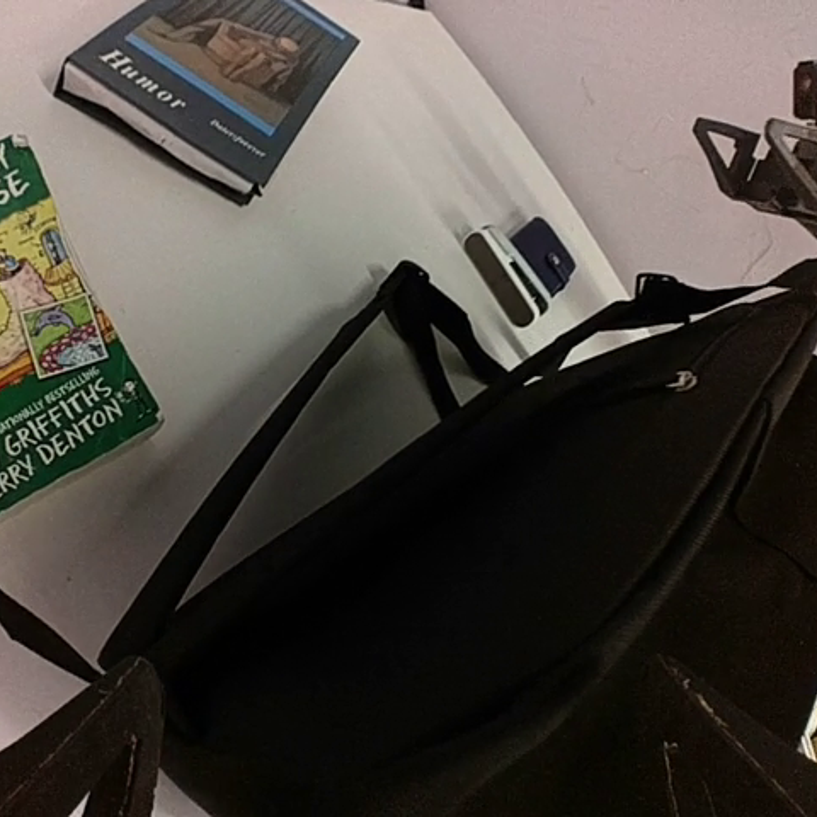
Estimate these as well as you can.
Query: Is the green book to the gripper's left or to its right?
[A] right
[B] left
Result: B
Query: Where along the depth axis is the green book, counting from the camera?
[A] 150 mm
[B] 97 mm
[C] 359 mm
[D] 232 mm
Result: D
